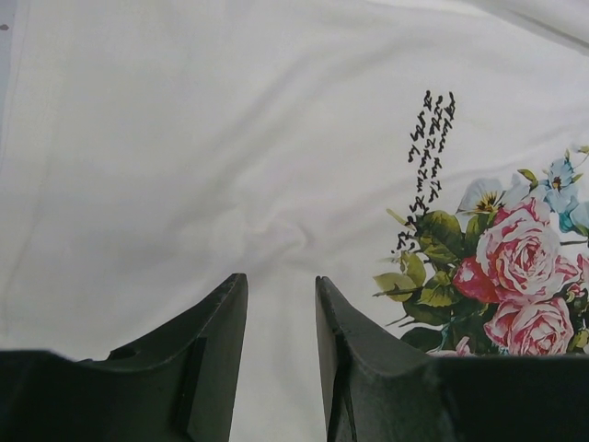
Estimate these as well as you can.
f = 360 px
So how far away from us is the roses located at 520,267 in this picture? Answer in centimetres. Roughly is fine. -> About 26 cm
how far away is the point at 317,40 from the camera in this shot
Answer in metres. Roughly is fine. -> About 0.22 m
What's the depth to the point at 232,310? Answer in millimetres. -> About 112 mm
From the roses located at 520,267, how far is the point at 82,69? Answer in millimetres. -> About 308 mm
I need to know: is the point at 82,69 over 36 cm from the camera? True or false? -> False
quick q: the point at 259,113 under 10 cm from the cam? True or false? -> False
